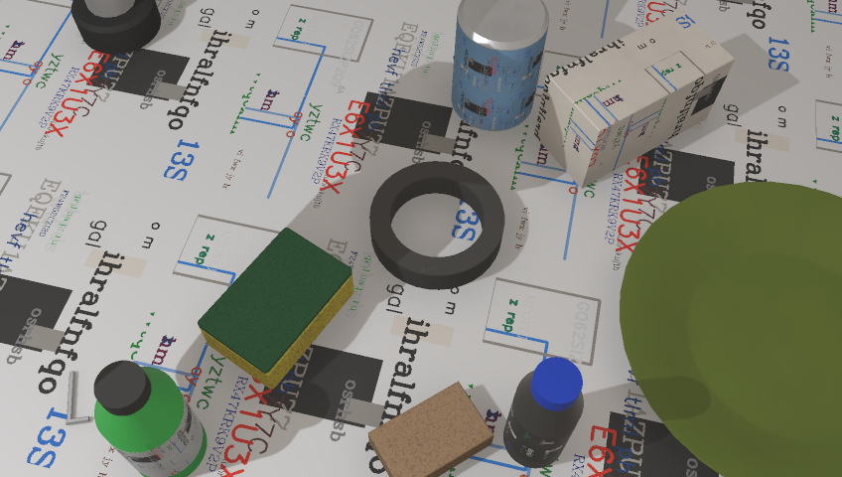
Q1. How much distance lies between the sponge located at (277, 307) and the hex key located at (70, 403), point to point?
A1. 0.164 m

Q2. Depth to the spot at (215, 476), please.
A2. 0.586 m

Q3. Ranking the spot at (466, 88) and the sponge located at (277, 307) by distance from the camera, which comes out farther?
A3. the spot at (466, 88)

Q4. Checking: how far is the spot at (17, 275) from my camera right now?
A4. 0.664 m

